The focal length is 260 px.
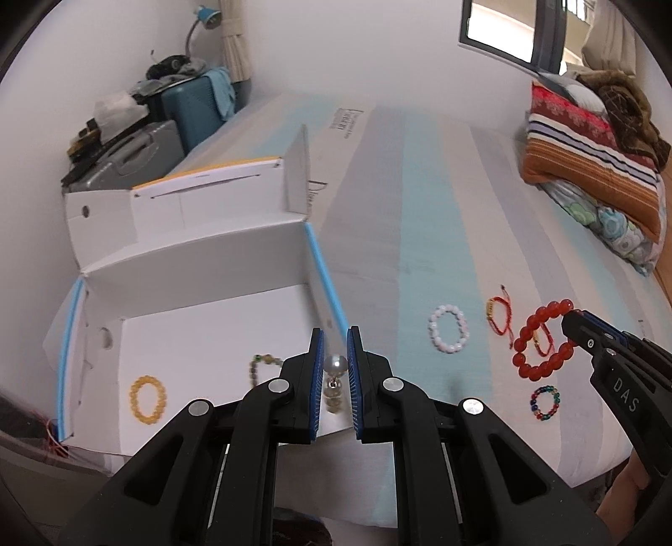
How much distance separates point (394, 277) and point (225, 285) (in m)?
0.26

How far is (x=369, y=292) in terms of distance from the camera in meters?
0.38

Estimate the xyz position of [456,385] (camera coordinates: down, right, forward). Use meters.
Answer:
(0.144, 0.161, 0.292)

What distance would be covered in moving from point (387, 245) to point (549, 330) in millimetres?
351

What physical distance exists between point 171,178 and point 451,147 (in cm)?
88.0

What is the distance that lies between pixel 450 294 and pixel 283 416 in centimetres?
37.7

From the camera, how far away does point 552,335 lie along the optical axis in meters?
0.33

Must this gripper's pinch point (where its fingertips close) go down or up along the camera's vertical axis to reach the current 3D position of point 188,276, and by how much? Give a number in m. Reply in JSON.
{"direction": "up", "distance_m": 0.033}

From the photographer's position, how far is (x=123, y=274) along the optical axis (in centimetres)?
25.8

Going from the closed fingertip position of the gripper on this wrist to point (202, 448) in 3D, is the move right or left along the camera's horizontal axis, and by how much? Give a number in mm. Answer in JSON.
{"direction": "left", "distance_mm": 34}

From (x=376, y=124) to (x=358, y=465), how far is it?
101.0 centimetres

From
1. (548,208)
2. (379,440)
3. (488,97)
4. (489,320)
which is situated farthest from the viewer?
(488,97)

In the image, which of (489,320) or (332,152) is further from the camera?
(332,152)

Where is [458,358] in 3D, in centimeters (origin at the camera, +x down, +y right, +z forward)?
(11.4, 17.1, 31.4)

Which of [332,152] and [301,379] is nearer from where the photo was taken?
[301,379]

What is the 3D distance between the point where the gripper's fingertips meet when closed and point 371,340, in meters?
0.21

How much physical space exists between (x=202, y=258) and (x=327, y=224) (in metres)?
0.26

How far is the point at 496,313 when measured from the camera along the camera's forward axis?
0.36 meters

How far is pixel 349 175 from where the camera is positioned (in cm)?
62.0

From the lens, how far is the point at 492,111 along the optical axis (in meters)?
0.85

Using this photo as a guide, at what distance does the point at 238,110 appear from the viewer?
1.01 m

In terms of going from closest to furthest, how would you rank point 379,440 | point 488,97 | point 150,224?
point 379,440 → point 150,224 → point 488,97

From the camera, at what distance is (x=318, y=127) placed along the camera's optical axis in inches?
32.43

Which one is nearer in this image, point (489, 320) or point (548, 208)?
point (489, 320)

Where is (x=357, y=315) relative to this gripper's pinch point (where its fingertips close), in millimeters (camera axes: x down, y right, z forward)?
(20, 32, 226)

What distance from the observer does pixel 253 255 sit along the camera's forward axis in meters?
0.32

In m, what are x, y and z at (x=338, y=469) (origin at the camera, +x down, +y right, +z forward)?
(0.217, 0.004, 0.230)
